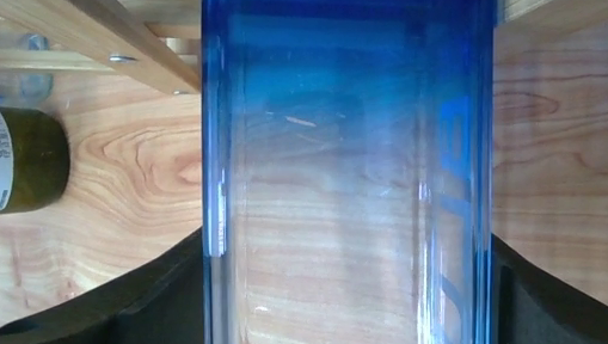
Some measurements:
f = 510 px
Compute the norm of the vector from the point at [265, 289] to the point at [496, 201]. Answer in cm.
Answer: 10 cm
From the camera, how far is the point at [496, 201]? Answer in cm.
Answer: 17 cm
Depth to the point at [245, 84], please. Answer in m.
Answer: 0.10 m
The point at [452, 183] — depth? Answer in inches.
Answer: 4 in
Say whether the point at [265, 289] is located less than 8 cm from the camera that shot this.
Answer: no
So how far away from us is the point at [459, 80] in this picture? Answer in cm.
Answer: 10 cm
